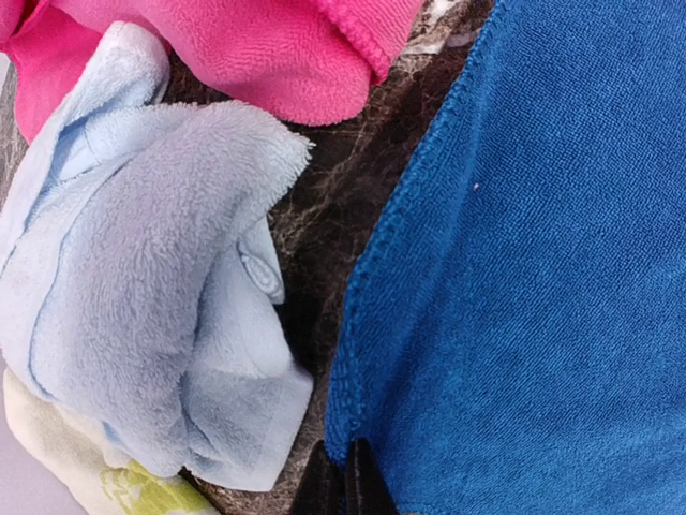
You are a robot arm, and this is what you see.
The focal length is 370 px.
Q: Distance between point x=576, y=148 and point x=466, y=180 please
(Unit: m)
A: around 0.04 m
Q: Point x=218, y=97 — depth (m)?
A: around 0.14 m
Q: Estimate depth: point x=23, y=134. (Unit: m)
A: around 0.17 m
